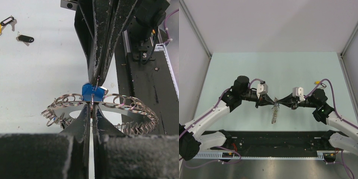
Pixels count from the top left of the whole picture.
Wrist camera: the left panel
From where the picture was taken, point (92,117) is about 11.2 cm away.
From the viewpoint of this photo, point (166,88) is 40.9 cm away.
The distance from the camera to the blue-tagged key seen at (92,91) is 14.0 cm.
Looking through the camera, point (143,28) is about 42.7 cm away.
